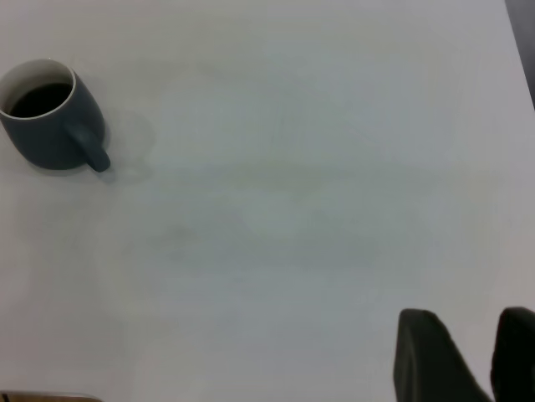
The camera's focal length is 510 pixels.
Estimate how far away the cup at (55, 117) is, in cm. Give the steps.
True size ≈ 11.2 cm
Opposite edges: (55, 61), (55, 169)
Apparent size = 169 - 61 = 108 px
Distance = focal length * true size / apparent size = 510 * 11.2 / 108 = 52.9 cm
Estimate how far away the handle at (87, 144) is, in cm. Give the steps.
True size ≈ 5.8 cm
Opposite edges: (74, 124), (104, 170)
Apparent size = sqrt((104 - 74)^2 + (170 - 124)^2) = 55 px
Distance = focal length * true size / apparent size = 510 * 5.8 / 55 = 53.8 cm
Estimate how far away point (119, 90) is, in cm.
61.2
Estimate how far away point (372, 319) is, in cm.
47.7
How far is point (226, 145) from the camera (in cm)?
57.4
